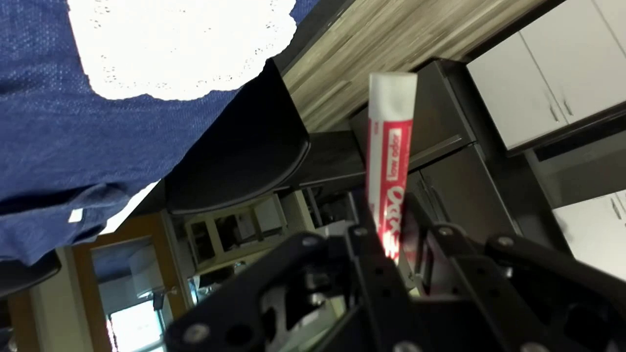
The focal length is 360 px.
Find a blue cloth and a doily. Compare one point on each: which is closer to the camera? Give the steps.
Blue cloth: pixel (90, 145), depth ~ 55.5 cm
Doily: pixel (170, 49), depth ~ 41.6 cm
Depths: 41.6 < 55.5
Closer: doily
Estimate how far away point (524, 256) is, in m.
0.11
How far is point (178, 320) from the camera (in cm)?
8.6
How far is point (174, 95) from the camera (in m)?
0.51
